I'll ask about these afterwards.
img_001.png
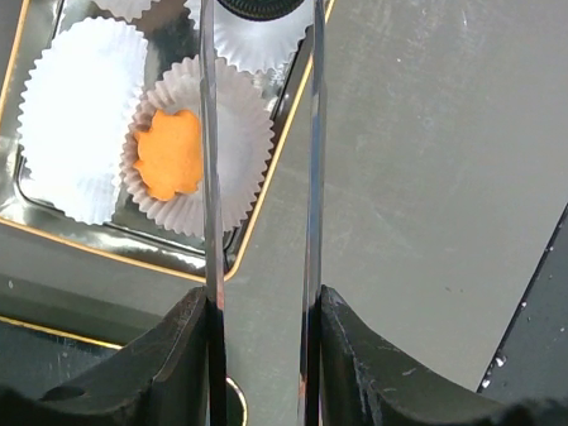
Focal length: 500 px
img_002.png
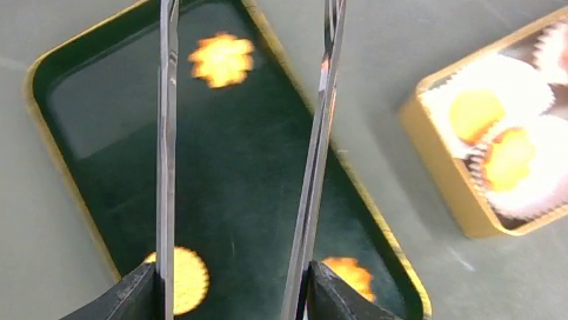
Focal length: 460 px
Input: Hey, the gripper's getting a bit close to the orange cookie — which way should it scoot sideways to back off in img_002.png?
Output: left
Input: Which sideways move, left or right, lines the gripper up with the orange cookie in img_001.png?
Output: left
